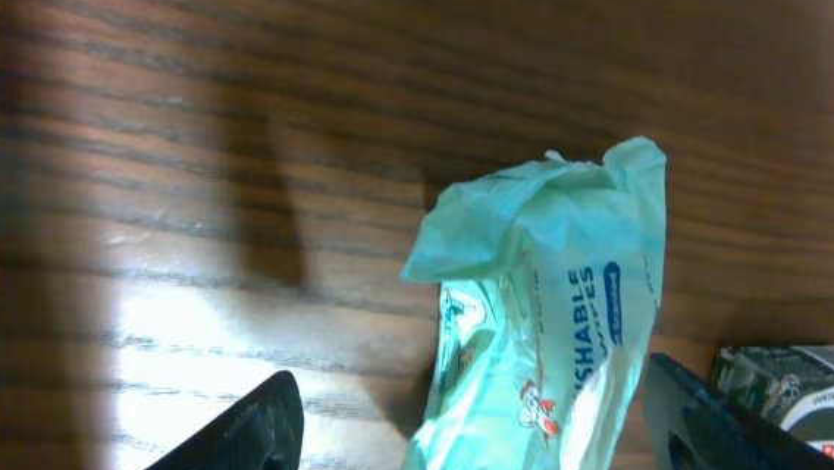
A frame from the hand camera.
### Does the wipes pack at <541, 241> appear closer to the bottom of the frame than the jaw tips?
no

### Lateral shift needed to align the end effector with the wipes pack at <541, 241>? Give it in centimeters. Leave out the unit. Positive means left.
-1.7

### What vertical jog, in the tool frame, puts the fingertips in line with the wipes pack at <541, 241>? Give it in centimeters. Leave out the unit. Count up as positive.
2.9

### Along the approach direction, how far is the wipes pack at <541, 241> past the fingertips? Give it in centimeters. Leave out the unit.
1.5

